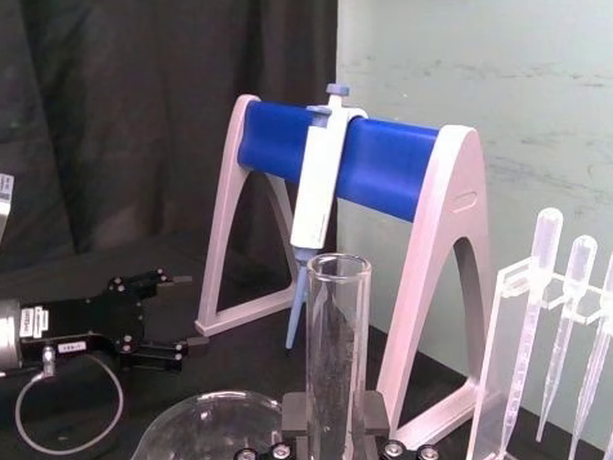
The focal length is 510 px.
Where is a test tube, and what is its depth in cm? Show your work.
Pixel: (339, 456)
Edge pixels: (307, 382), (365, 382)
Span in pixels = 365 - 307 = 58 px
Physical span: about 1.6 cm
Distance from the camera = focal length * physical span / span in pixels = 510 * 1.6 / 58 = 14.1 cm
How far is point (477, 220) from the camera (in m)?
0.383
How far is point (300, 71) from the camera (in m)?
0.880
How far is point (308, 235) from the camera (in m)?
0.434
